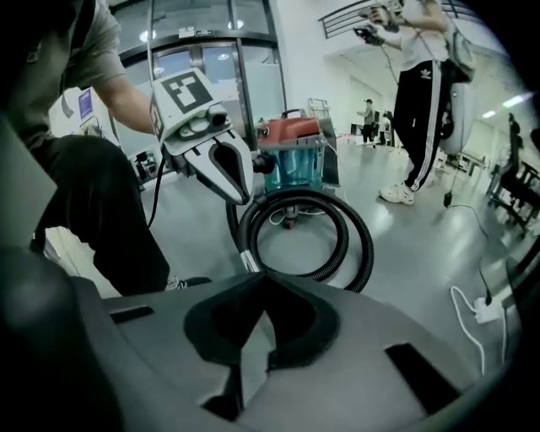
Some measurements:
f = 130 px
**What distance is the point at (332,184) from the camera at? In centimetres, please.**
Approx. 73.3 cm.

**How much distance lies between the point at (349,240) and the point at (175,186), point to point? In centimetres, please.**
Approx. 198.3 cm.

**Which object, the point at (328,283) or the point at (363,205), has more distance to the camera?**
The point at (363,205).

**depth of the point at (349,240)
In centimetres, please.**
Approx. 47.8 cm.

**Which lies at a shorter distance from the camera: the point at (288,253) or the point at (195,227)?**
The point at (288,253).

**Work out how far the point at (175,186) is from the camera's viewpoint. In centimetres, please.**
Approx. 154.2 cm.

